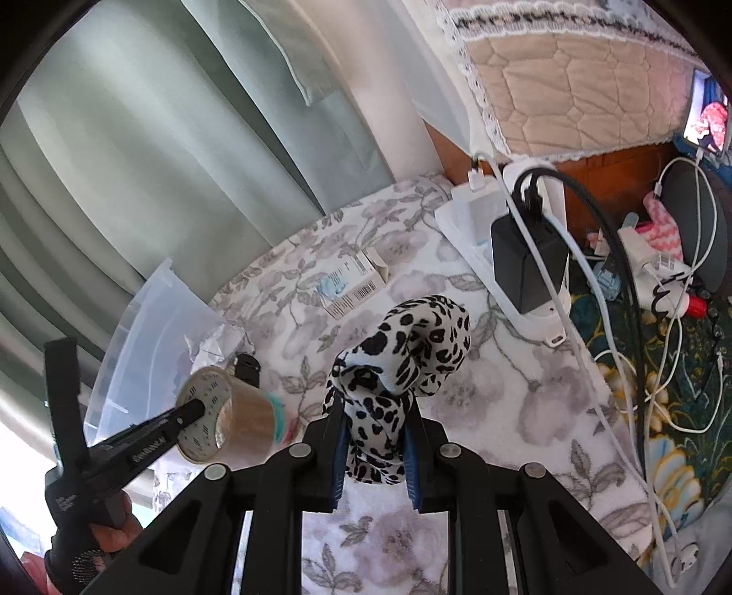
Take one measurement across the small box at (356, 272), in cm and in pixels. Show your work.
Real span ≈ 8.1 cm
Edges: (321, 299), (379, 256)
Span in the image = √((379 − 321)² + (299 − 256)²) = 72 px
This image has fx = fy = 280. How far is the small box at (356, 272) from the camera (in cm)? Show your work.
Distance = focal length × real span ÷ span in the image = 280 × 8.1 ÷ 72 = 31.5 cm
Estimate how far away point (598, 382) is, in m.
0.153
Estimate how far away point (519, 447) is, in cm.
16.1
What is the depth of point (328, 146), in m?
0.360
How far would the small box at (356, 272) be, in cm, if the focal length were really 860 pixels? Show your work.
Distance = focal length × real span ÷ span in the image = 860 × 8.1 ÷ 72 = 96.8 cm
